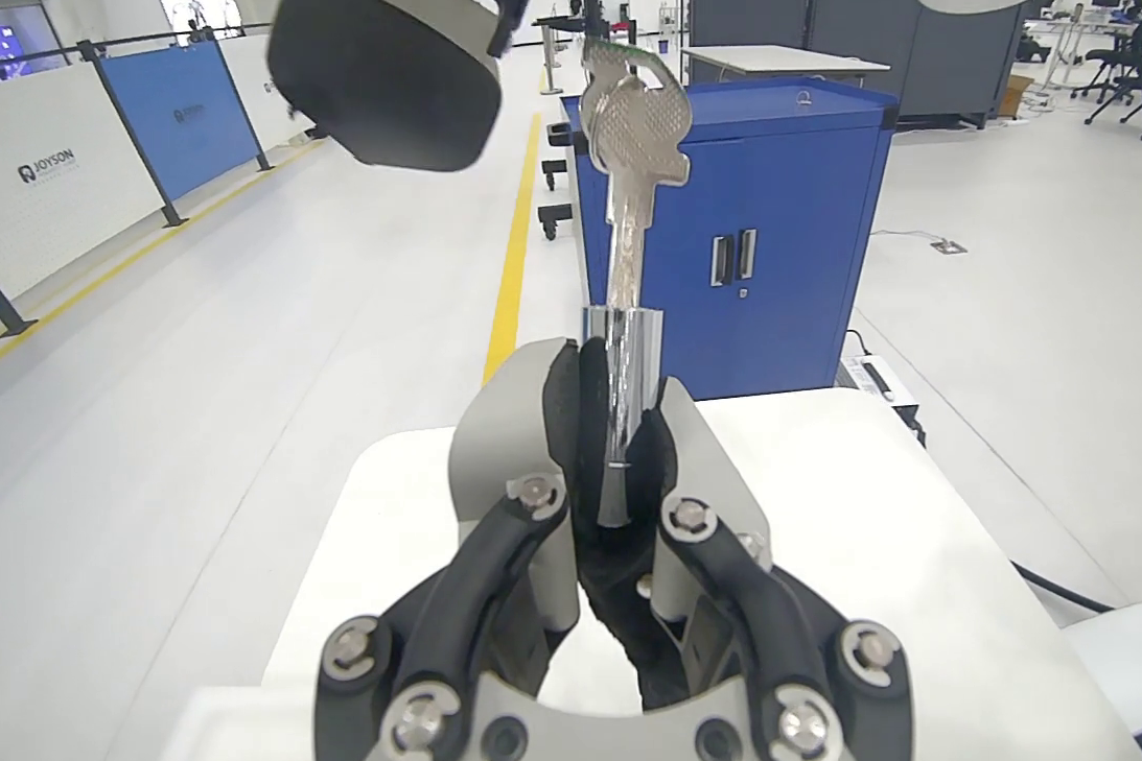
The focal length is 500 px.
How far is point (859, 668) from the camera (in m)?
0.069
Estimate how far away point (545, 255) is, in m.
2.425
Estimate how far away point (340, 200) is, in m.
3.379
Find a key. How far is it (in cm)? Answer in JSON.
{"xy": [633, 123], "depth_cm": 11.4}
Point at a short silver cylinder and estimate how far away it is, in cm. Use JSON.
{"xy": [633, 334], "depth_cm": 10.6}
